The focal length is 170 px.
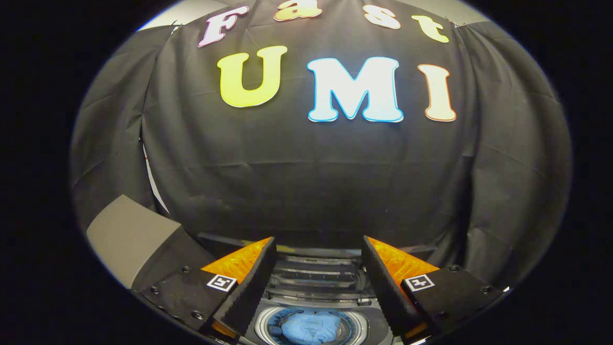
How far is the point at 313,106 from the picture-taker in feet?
1.967

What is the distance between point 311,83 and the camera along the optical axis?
569 millimetres

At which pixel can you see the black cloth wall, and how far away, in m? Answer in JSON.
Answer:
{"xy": [319, 176], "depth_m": 0.687}

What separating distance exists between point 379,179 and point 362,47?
0.618 meters

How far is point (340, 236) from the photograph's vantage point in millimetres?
784

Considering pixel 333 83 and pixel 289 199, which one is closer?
pixel 333 83

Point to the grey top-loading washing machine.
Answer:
[319,293]

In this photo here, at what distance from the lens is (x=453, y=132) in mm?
511

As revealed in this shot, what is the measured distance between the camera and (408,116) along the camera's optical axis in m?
0.530

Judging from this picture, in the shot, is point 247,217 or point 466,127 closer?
point 466,127

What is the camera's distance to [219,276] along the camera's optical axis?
2.85 inches

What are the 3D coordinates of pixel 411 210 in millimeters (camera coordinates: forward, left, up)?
(676, -481, -202)

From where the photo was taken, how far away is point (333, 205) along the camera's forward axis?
72.4cm

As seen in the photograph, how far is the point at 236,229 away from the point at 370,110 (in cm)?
89.8

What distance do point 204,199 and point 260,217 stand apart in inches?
12.04

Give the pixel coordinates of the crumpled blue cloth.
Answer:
(311,328)

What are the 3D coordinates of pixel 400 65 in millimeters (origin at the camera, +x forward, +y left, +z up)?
(457, -340, 473)

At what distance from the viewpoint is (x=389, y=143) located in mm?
582

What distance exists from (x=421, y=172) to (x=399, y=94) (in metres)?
0.374

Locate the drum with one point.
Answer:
(350, 322)
